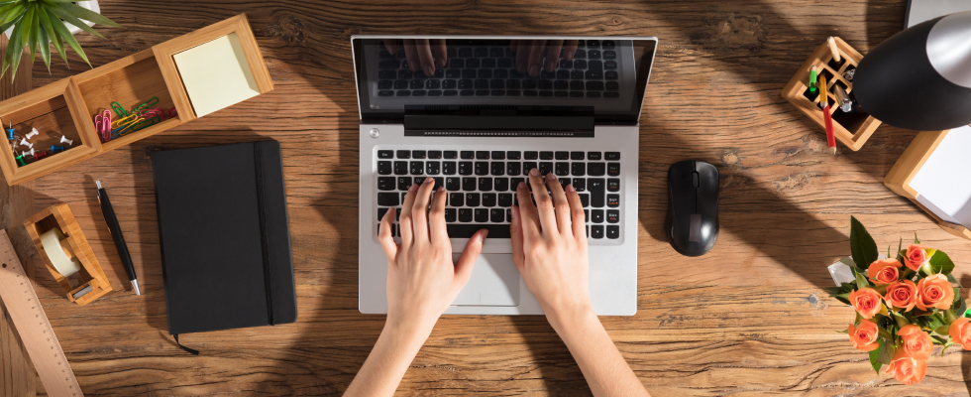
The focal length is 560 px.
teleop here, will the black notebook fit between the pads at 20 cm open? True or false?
True
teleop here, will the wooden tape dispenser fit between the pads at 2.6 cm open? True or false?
False
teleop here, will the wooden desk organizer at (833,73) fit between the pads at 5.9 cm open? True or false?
False
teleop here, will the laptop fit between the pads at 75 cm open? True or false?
True
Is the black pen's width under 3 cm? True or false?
True
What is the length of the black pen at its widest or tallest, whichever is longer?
Approximately 14.3 cm
